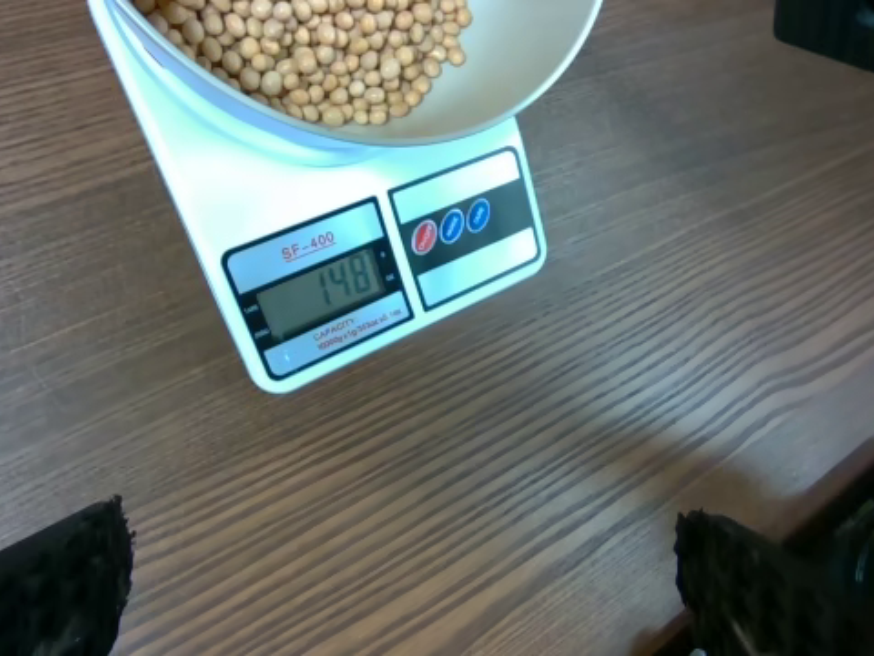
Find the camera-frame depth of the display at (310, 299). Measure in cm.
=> 24.0 cm.
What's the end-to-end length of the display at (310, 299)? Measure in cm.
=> 5.0 cm.
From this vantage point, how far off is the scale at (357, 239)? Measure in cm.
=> 24.4 cm.
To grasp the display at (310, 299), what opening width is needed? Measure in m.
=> 0.020 m.
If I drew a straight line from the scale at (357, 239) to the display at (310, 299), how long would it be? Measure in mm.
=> 31 mm.
